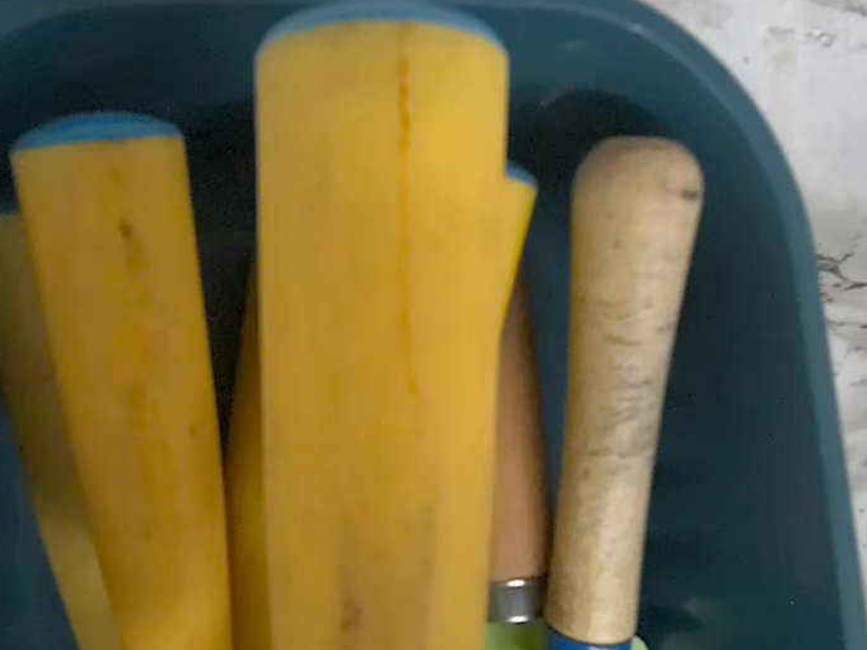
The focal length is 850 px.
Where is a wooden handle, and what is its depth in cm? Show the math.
Pixel: (635, 187)
Edges: (588, 642), (644, 139)
Span in the image = sqrt((644 - 588)**2 + (642 - 139)**2) = 506 px
Actual span ~ 9.0 cm
Depth = focal length * actual span / span in the image = 850 * 9.0 / 506 = 15.1 cm
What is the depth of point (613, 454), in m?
0.160
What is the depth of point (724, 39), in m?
0.228
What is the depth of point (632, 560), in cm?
16.4
